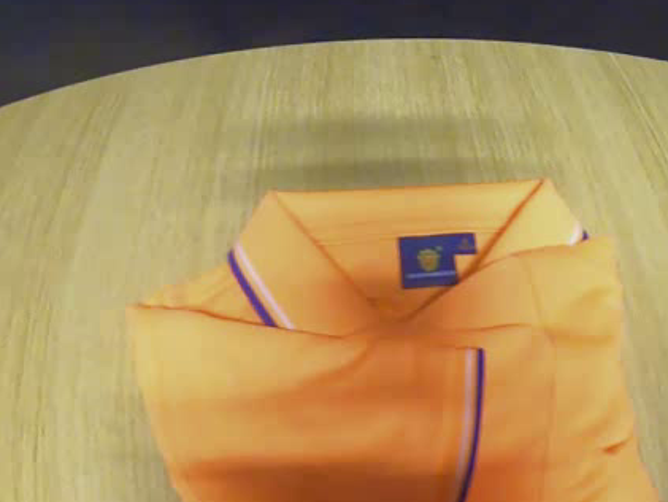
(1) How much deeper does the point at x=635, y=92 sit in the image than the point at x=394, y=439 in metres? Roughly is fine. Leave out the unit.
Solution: 0.12
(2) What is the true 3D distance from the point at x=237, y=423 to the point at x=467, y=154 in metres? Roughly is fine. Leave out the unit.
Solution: 0.21
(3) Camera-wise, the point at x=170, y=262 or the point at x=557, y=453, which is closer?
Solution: point at x=557, y=453
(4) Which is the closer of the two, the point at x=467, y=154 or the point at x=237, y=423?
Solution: point at x=237, y=423
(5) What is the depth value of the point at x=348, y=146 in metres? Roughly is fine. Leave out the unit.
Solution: 0.31
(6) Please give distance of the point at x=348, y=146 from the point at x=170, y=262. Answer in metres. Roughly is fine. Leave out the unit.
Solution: 0.13
